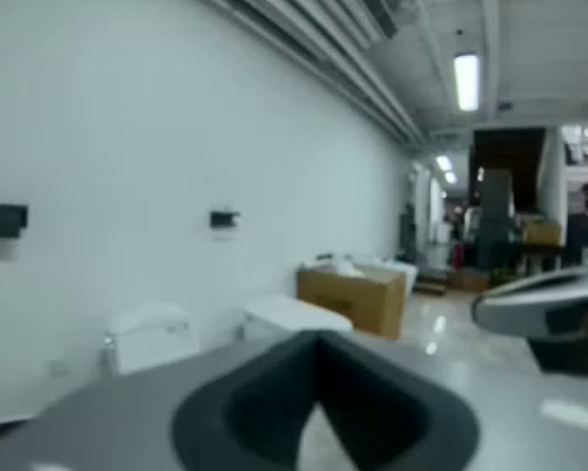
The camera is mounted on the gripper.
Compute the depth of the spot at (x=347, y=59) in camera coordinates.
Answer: Around 6 feet.
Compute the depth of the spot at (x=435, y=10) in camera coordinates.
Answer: Around 5 feet.
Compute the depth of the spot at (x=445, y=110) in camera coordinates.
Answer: Around 11 feet.
